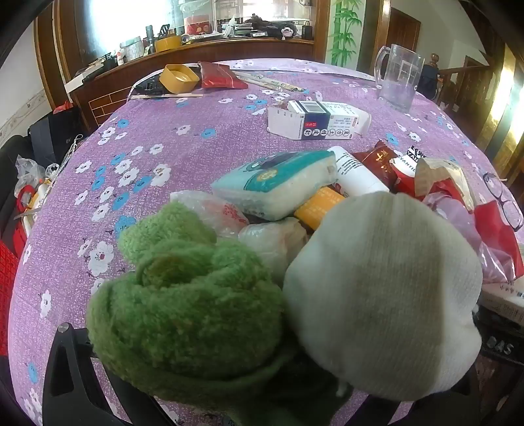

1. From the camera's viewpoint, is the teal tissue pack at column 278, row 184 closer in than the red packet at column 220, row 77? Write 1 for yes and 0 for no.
1
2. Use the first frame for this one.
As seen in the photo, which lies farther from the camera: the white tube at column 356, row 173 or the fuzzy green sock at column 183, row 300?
The white tube
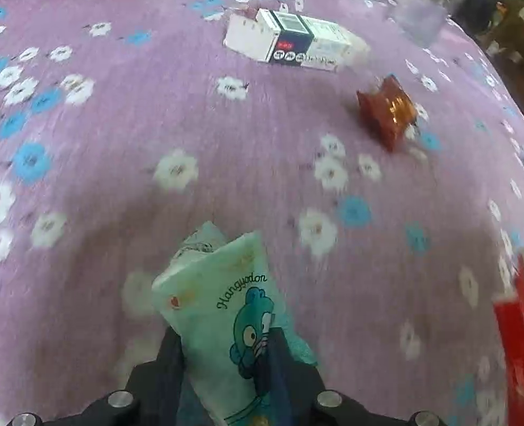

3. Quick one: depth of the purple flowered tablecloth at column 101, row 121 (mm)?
169 millimetres
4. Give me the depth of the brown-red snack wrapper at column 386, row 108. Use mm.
227 millimetres
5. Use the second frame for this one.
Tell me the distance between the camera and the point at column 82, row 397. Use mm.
102 millimetres
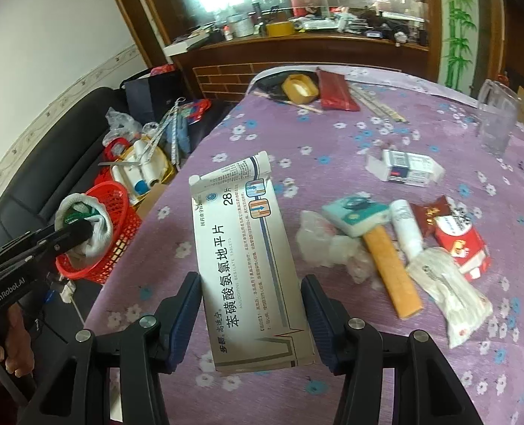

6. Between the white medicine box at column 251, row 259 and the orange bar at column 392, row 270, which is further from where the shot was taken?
The orange bar
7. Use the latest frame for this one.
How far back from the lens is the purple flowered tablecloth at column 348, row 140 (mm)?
367 millimetres
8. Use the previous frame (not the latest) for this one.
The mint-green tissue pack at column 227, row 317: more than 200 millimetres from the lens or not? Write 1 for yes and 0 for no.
0
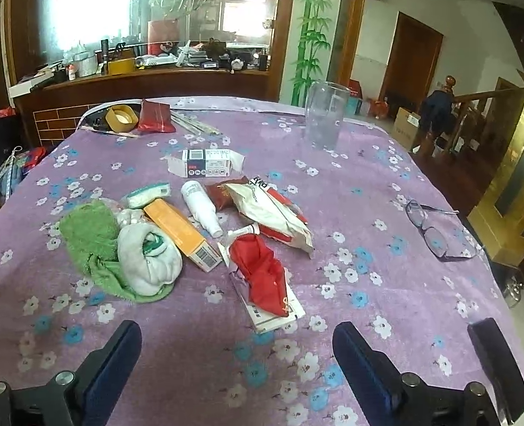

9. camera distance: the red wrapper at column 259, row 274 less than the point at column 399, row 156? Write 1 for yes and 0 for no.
1
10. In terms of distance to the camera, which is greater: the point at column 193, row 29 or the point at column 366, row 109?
The point at column 366, row 109
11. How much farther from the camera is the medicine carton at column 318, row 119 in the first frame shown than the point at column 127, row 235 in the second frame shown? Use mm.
43 millimetres
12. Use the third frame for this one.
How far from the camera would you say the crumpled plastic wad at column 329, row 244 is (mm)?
225 millimetres
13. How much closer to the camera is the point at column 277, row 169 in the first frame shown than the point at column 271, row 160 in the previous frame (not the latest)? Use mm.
275 millimetres
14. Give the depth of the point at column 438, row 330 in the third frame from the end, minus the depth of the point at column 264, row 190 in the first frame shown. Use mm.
81 millimetres
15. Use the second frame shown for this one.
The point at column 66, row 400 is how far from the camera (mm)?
99 millimetres
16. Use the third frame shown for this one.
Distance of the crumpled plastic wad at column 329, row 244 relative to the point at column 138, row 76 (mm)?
1399 millimetres
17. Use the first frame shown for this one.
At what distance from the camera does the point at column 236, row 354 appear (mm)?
45 millimetres
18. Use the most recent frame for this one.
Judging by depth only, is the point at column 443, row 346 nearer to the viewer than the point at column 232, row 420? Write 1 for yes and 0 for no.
0
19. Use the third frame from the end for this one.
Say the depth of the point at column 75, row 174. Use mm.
149 millimetres
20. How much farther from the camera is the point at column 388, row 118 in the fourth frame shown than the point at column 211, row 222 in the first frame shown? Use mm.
3774 millimetres
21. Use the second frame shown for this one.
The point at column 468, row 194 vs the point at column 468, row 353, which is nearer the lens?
The point at column 468, row 353
